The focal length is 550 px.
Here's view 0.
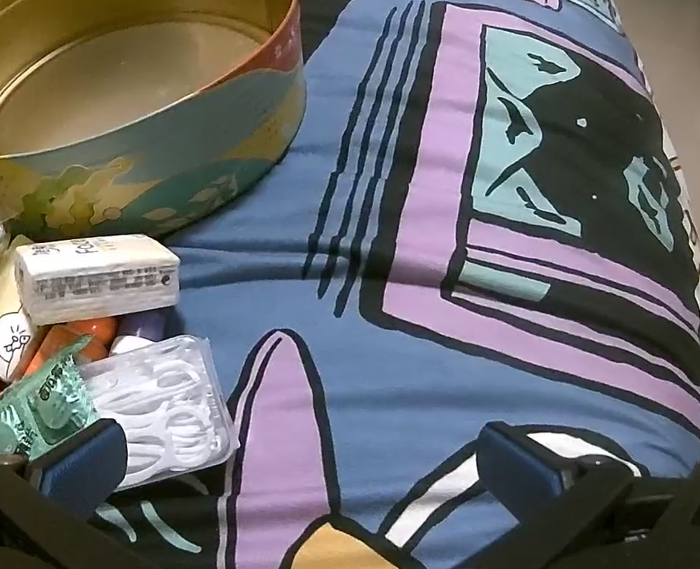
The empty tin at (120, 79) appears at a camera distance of 394 mm.
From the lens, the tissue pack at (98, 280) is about 233 mm away.
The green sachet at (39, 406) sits 207 mm from the camera.
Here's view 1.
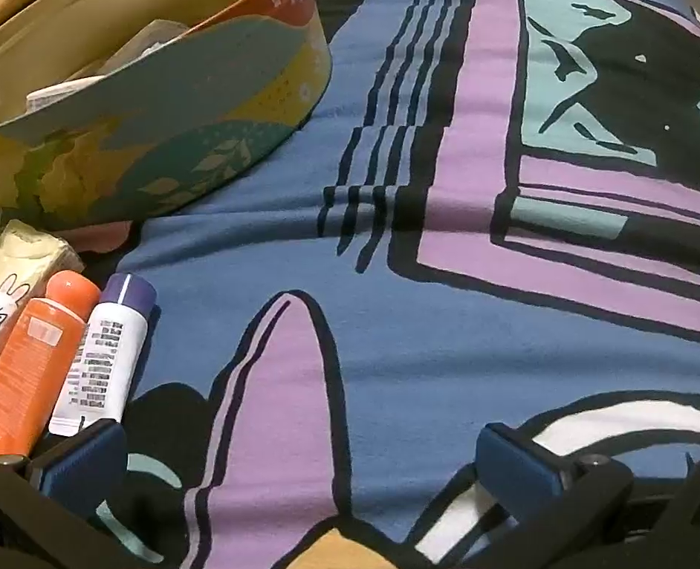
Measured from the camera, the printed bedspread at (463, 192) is 245 mm away.
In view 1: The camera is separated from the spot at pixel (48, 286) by 226 mm.
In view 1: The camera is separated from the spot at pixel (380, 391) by 192 mm.
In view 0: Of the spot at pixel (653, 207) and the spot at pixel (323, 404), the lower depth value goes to the spot at pixel (323, 404).
